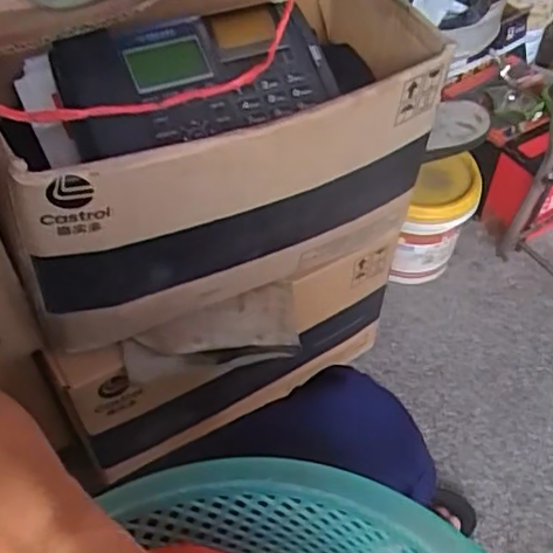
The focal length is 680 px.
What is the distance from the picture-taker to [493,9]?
0.995 metres

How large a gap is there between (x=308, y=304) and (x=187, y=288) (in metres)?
0.180

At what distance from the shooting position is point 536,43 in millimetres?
1256

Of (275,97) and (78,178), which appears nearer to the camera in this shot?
(78,178)

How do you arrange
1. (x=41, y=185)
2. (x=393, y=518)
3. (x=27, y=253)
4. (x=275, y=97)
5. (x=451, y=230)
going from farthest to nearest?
(x=451, y=230)
(x=275, y=97)
(x=27, y=253)
(x=41, y=185)
(x=393, y=518)

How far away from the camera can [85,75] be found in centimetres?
62.2

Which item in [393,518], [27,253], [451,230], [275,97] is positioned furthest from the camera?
[451,230]

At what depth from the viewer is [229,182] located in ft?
1.803

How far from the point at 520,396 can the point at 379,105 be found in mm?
519

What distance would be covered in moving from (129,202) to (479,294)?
2.184 feet

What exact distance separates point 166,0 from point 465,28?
0.552 meters

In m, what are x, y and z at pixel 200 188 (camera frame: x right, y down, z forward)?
(-0.059, -0.068, 0.543)

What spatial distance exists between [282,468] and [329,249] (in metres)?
0.392

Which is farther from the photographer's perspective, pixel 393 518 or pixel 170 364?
pixel 170 364

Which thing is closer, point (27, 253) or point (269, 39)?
point (27, 253)

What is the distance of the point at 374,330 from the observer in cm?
98.0

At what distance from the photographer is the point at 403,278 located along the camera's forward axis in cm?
104.7

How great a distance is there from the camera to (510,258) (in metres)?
1.071

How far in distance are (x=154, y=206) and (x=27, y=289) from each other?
15.1 cm

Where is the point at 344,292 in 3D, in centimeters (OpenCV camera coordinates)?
(8.0, 1.9, 79.7)

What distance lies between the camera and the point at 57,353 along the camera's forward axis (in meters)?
0.657

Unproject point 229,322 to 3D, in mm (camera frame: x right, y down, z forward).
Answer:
(-46, 46, 683)

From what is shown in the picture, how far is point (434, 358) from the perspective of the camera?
0.959 m
